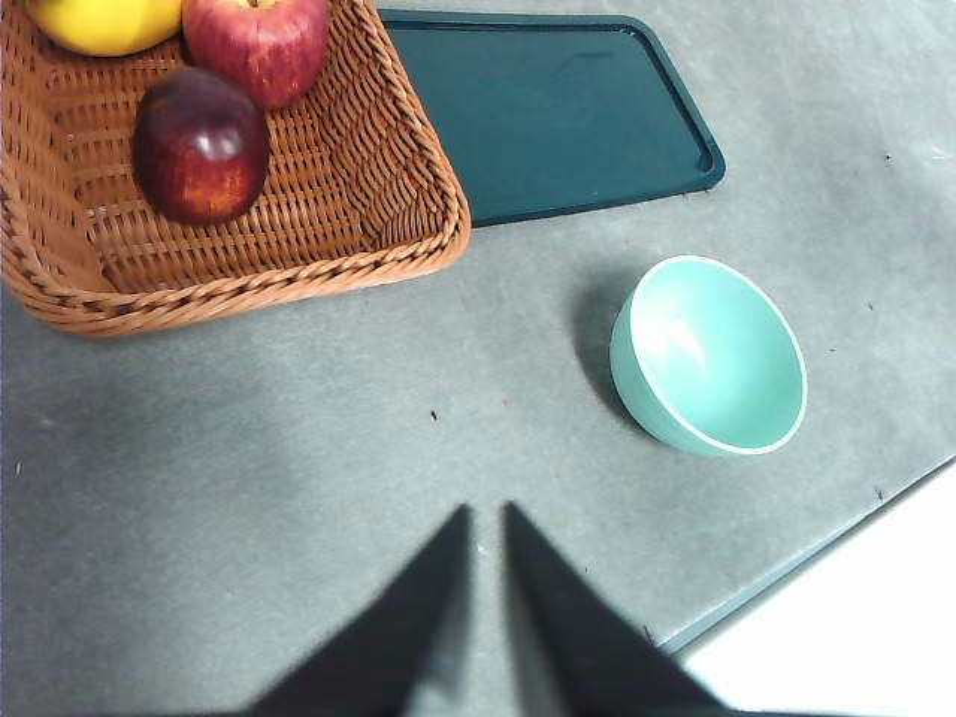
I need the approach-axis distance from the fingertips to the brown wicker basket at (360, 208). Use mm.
About 271mm.
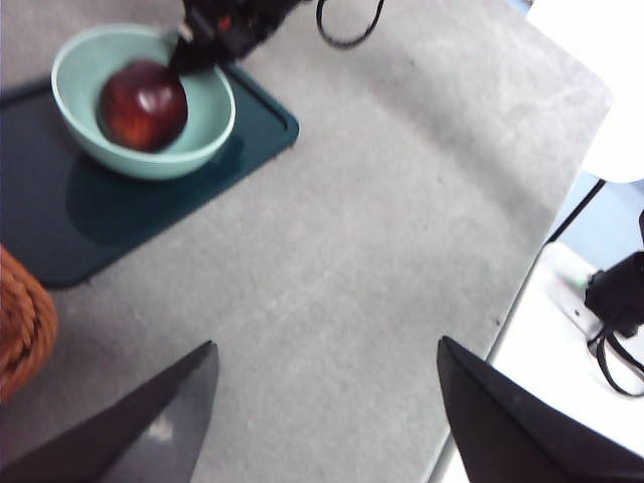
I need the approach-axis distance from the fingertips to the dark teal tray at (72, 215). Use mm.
About 202mm.
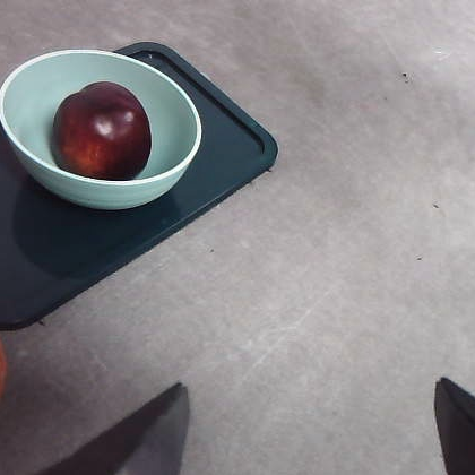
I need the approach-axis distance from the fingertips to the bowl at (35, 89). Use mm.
About 256mm.
